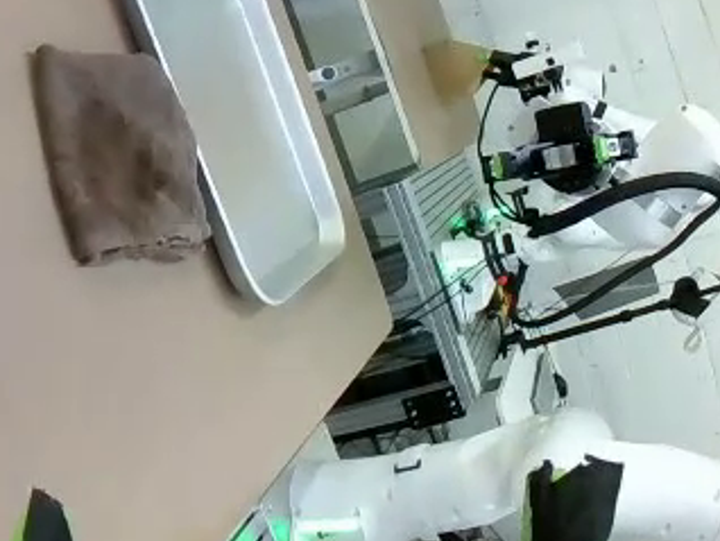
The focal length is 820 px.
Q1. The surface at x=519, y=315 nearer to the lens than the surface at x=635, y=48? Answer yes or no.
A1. Yes

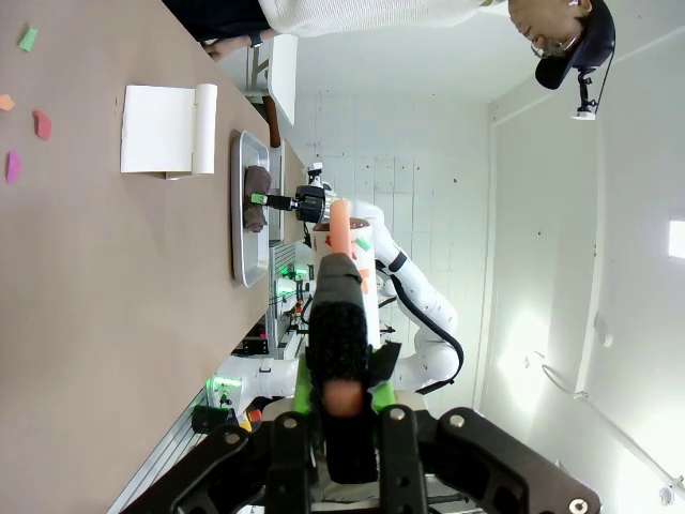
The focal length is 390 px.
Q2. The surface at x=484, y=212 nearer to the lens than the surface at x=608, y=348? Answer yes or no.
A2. No

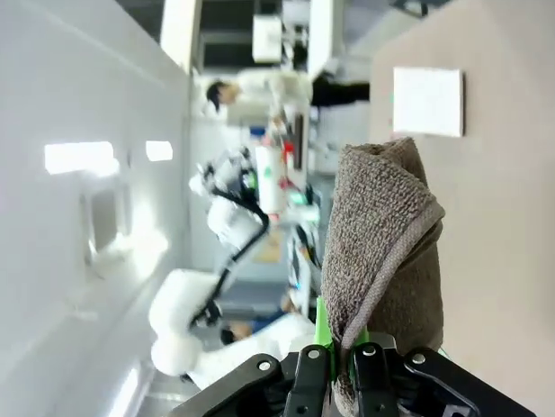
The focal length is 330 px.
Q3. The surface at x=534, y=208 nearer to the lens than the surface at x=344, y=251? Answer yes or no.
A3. No

